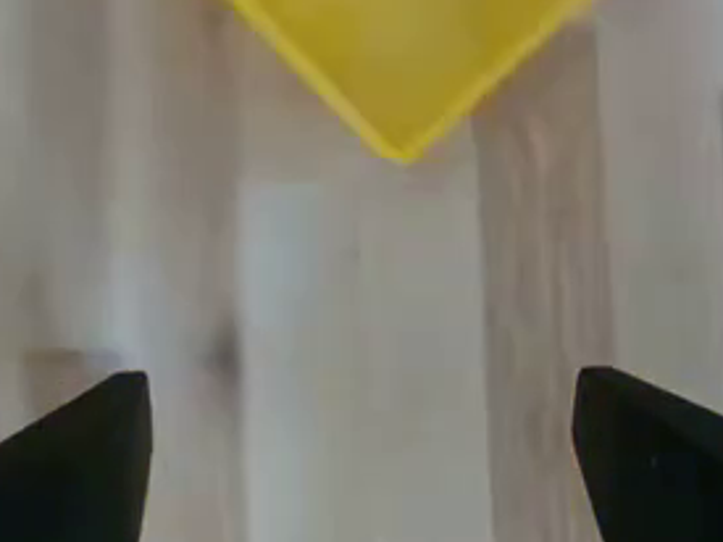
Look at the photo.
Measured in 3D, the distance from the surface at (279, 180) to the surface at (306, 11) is 6.3 cm.
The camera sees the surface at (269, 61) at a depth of 31.1 cm.
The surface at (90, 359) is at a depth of 30.1 cm.
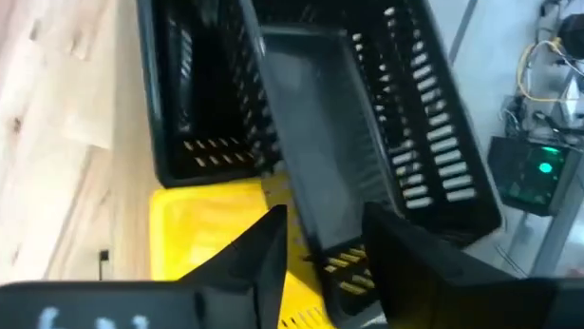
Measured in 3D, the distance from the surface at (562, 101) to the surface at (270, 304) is 343.5 cm.
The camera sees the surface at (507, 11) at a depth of 205.5 cm.
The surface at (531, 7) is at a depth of 219.2 cm.
